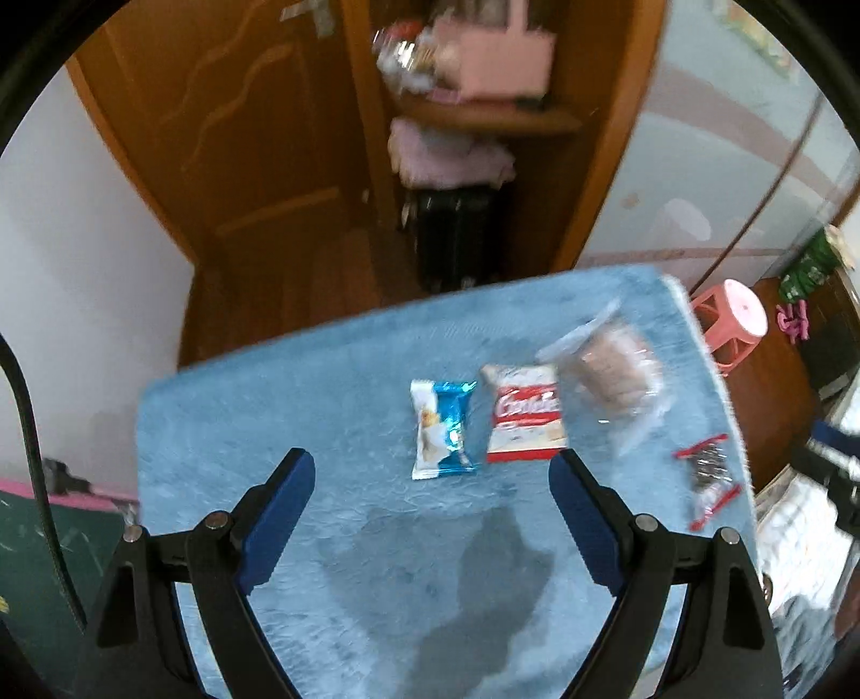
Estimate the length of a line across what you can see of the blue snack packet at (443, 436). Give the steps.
Physical span ≈ 7.7 cm
Edge pixels: (443, 382), (444, 475)
Span in the image = √((444 − 443)² + (475 − 382)²) = 93 px
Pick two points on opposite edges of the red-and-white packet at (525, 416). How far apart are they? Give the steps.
Physical span ≈ 7.9 cm
Edge pixels: (522, 367), (528, 459)
Span in the image = √((528 − 522)² + (459 − 367)²) = 92 px
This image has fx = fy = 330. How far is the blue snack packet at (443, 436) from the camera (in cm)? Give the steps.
Distance from the camera = focal length × physical span / span in the image = 330 × 7.7 / 93 = 27.3 cm
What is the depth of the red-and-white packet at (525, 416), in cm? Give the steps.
Distance from the camera = focal length × physical span / span in the image = 330 × 7.9 / 92 = 28.3 cm
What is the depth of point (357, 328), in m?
0.314
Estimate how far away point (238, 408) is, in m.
0.285
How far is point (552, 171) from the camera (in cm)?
57.9
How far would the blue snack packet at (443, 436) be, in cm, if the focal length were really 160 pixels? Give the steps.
Distance from the camera = focal length × physical span / span in the image = 160 × 7.7 / 93 = 13.2 cm
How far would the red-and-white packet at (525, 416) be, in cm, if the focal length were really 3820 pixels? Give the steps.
Distance from the camera = focal length × physical span / span in the image = 3820 × 7.9 / 92 = 328.0 cm
